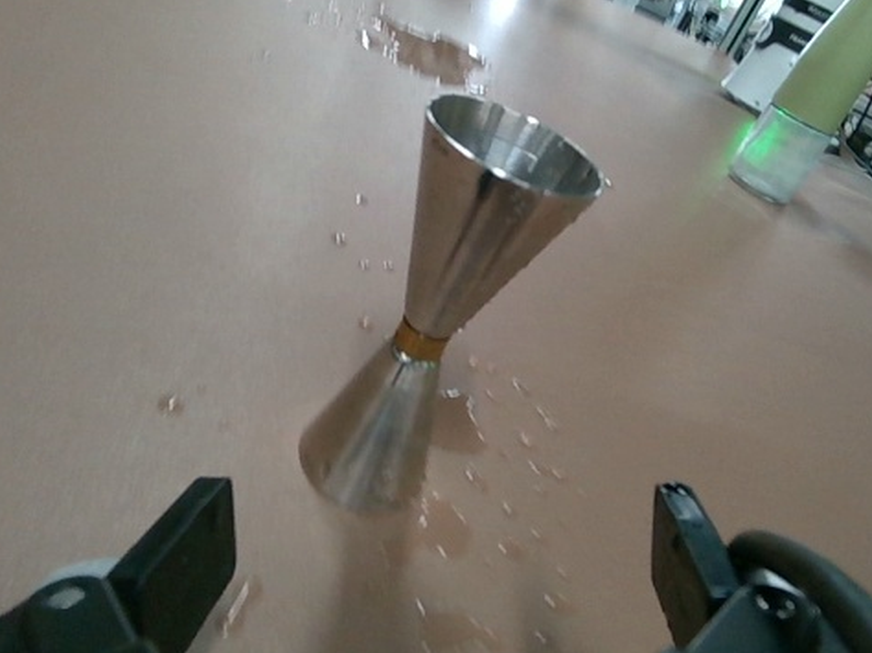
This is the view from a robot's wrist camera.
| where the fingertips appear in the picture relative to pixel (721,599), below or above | Above |
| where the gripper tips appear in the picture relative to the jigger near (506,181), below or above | Below |
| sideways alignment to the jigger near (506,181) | Right 1.4 centimeters |
